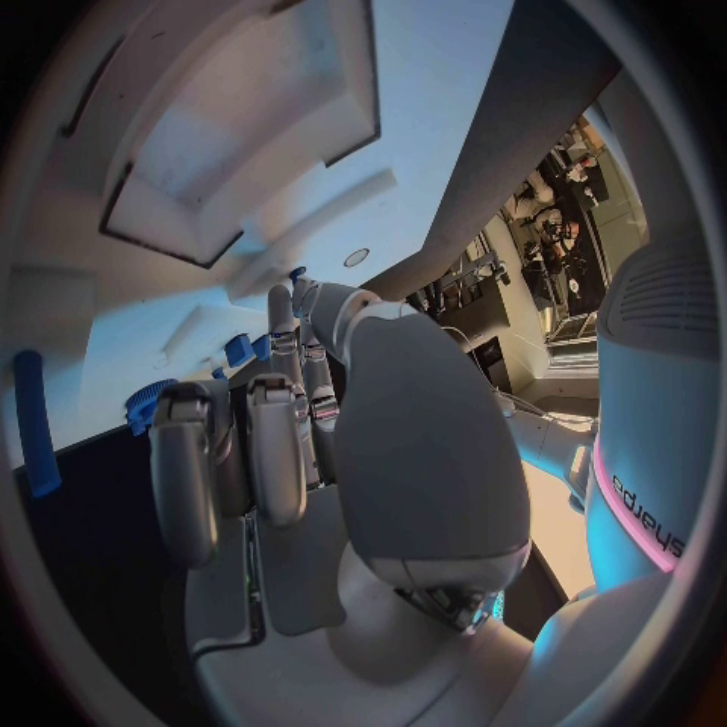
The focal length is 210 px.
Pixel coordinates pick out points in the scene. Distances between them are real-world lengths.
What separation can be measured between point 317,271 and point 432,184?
0.315 feet

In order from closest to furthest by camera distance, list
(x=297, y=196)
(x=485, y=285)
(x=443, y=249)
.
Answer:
(x=297, y=196), (x=443, y=249), (x=485, y=285)

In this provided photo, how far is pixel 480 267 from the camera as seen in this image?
126.4 cm

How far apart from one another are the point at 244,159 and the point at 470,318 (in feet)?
5.09

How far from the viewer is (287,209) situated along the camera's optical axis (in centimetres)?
7.9

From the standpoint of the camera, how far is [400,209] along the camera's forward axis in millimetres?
128

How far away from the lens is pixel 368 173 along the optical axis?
0.271 ft

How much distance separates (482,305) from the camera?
1303mm

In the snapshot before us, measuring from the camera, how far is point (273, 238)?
0.298 ft

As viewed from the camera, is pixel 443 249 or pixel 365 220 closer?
pixel 365 220

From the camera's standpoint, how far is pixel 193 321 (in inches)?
4.08

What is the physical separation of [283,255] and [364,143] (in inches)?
2.67

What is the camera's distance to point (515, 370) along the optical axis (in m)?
2.64

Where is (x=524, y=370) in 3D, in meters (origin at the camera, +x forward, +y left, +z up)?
(2.620, -2.672, -0.095)

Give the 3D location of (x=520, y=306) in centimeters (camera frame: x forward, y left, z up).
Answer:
(248.0, -247.2, 68.6)

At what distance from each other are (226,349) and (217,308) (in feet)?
0.19

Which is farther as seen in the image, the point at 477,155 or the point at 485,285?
the point at 485,285

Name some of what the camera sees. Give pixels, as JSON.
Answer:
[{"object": "blue rod", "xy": [37, 426]}, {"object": "board", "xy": [229, 91]}, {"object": "gear", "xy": [144, 400]}]
